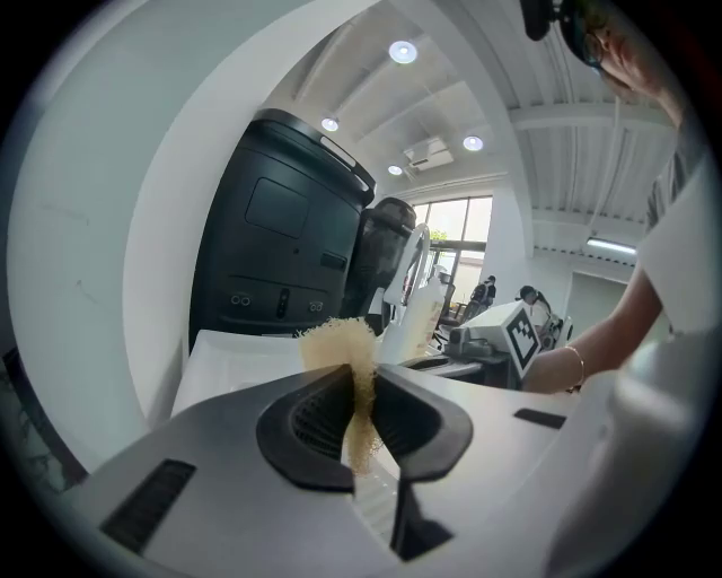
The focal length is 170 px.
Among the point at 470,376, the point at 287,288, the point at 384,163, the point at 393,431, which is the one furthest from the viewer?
the point at 384,163

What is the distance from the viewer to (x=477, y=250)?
13.510 ft

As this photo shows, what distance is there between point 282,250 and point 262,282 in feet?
0.332

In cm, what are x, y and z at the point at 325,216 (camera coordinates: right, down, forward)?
(-10.2, -20.8, 50.0)

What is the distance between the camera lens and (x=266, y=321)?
0.433 meters

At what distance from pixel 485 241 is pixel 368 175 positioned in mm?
4919

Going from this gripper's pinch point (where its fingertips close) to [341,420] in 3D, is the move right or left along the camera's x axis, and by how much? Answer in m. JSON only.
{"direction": "left", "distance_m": 0.018}

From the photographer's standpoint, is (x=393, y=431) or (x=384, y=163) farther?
(x=384, y=163)

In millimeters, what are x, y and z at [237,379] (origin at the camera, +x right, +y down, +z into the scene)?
(-187, 150, 209)

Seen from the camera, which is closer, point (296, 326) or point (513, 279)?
point (296, 326)

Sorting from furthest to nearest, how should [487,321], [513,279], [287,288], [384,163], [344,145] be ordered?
[384,163]
[344,145]
[513,279]
[287,288]
[487,321]

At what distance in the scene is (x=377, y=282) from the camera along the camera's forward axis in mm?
922

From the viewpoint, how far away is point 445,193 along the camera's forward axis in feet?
15.682

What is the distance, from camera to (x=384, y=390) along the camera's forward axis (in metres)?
0.083

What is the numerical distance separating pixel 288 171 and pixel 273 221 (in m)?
0.146

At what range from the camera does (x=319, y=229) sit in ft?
1.623

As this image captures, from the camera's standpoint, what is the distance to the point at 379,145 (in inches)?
176.00

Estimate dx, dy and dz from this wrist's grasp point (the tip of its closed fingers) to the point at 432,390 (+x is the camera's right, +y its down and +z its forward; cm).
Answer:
(2.5, -0.6, -4.5)

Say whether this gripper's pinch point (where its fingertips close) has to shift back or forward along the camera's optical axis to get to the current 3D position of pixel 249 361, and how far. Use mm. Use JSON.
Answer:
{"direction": "forward", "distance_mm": 147}

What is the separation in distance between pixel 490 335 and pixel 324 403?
0.568ft

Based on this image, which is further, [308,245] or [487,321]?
[308,245]

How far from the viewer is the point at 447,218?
4974 mm

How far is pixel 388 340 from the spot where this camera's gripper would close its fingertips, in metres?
0.350

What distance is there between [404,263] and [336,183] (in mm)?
392

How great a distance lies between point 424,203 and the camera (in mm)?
5650

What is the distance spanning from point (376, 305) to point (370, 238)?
363 mm

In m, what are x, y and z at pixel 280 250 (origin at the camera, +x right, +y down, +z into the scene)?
(-0.207, -0.088, 0.422)
